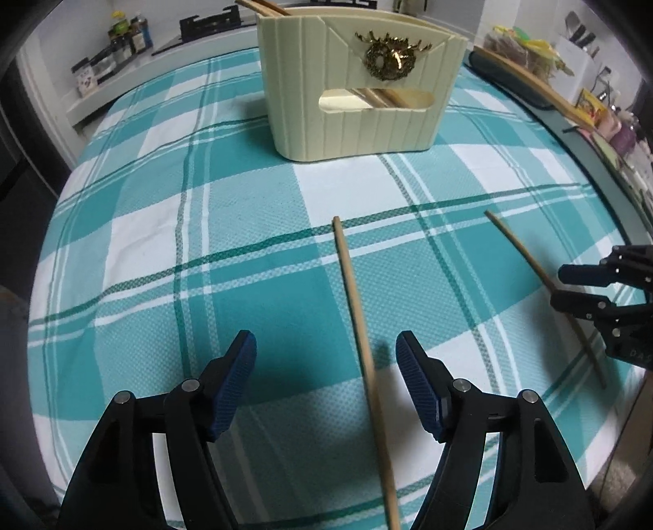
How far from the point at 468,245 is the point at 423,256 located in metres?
0.043

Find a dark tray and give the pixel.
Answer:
(510, 81)

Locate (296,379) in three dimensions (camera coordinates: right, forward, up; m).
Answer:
(-0.015, 0.127, -0.059)

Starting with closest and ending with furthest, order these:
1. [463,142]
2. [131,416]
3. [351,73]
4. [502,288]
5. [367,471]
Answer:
[131,416] → [367,471] → [351,73] → [502,288] → [463,142]

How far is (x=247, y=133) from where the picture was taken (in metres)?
0.221

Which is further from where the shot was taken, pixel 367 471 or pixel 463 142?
pixel 463 142

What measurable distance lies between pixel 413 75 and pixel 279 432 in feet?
0.814

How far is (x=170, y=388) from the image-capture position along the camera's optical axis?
118mm

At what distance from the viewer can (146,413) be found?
6.0 centimetres

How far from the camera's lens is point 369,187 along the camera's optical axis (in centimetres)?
18.7

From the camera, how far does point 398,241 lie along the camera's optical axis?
0.166 metres

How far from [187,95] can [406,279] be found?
0.410m

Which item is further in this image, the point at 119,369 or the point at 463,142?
the point at 463,142

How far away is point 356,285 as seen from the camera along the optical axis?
15.0 cm

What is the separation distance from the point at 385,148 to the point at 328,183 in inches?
2.64

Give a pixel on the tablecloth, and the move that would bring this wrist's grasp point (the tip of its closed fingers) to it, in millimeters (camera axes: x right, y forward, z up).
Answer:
(163, 212), offset (-134, 45, 82)

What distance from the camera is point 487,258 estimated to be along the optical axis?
0.532 feet

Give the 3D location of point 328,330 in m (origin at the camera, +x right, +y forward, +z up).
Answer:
(0.003, 0.139, -0.034)

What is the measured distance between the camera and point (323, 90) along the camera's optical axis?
0.140 meters

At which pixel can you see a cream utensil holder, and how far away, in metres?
(359, 82), 0.138 metres
